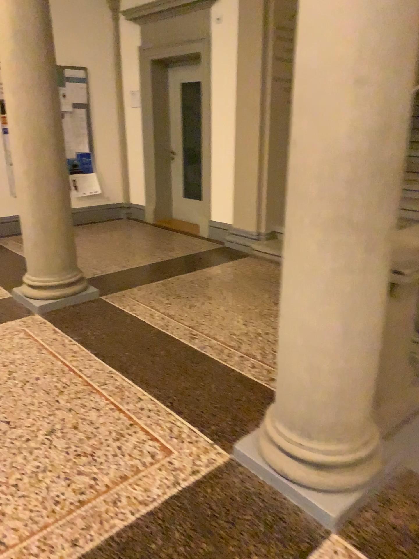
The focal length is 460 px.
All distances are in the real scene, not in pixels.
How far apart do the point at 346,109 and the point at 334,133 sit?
3.1 inches

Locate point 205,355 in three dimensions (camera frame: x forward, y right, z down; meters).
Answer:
(2.90, -0.02, 0.52)

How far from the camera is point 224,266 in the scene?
4602 mm

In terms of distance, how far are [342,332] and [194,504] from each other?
872 mm

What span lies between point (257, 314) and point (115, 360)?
1155 millimetres

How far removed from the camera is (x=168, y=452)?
6.78ft

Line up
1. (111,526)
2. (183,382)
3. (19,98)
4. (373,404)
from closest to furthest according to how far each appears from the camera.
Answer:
1. (111,526)
2. (373,404)
3. (183,382)
4. (19,98)

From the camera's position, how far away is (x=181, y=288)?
403cm

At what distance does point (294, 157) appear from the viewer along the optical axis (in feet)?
5.15

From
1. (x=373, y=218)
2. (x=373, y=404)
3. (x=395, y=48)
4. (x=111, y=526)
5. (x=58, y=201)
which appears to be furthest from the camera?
(x=58, y=201)

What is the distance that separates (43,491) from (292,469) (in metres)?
1.00

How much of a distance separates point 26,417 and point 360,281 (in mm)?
1749

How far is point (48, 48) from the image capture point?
334 centimetres

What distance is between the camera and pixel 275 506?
1777 millimetres

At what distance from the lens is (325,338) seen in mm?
1682

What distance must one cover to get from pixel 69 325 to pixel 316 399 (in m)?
2.11

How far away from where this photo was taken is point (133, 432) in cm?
220

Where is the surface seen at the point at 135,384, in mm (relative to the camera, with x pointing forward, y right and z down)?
(2584, -408, 618)

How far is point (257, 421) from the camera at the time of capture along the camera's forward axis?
2.28 metres

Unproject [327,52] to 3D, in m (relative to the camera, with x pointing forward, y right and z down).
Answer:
(1.40, 0.36, -0.67)

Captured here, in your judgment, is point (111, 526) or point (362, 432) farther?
point (362, 432)

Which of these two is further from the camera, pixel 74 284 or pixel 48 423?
pixel 74 284

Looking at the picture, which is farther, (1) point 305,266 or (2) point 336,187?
(1) point 305,266
